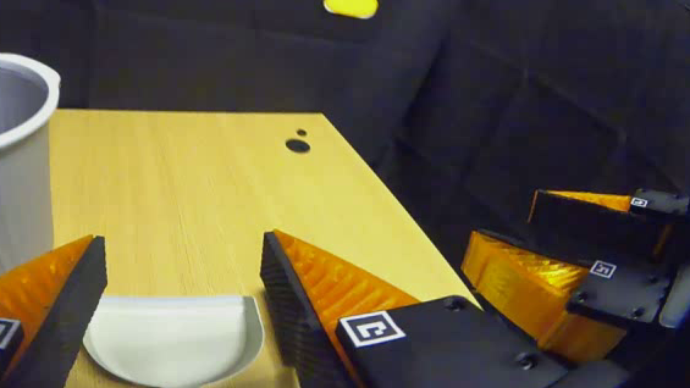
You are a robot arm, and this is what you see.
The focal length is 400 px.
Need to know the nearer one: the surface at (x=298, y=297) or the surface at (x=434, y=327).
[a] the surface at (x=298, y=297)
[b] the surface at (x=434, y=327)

b

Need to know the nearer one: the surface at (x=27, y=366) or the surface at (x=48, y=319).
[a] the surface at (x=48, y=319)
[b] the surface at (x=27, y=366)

b

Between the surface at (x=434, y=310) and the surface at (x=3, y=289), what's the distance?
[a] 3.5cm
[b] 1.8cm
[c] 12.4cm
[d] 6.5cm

c

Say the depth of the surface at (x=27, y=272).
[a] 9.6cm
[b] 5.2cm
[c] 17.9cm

a

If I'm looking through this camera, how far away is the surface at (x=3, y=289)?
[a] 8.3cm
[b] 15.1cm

a

